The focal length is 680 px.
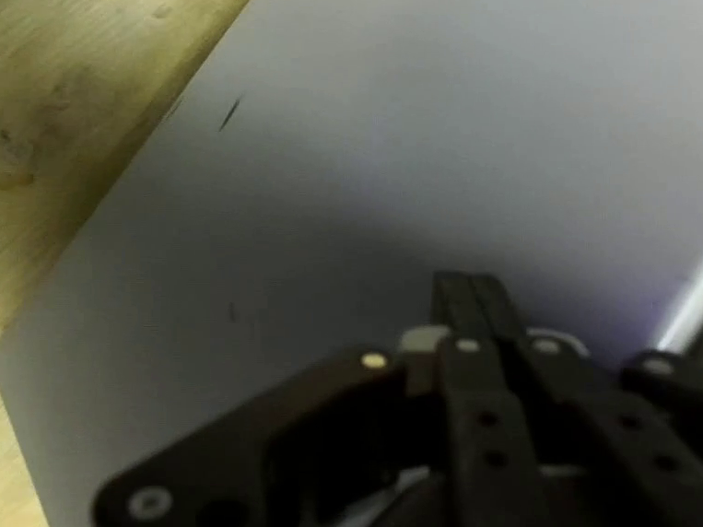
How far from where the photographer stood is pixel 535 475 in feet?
0.293

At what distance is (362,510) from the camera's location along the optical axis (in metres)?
0.122

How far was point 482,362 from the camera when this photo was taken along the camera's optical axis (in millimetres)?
127

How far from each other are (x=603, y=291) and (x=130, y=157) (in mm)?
301

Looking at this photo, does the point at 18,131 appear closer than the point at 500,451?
No

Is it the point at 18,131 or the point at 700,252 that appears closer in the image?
the point at 700,252

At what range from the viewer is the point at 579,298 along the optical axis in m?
0.157

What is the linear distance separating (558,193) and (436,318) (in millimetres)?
45

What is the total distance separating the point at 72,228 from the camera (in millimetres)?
380

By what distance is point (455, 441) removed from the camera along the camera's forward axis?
3.82 inches

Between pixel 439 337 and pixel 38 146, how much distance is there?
0.966ft

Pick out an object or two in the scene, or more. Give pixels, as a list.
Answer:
- bottom drawer (365, 136)

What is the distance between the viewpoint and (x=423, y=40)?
0.221m

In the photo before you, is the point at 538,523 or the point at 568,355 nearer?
the point at 538,523

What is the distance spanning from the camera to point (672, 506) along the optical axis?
0.268 ft

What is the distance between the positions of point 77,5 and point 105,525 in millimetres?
327

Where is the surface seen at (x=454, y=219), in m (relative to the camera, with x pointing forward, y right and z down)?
(0.187, 0.028, -0.012)

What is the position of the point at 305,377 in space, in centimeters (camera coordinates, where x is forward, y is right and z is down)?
(12.1, -0.8, 2.0)
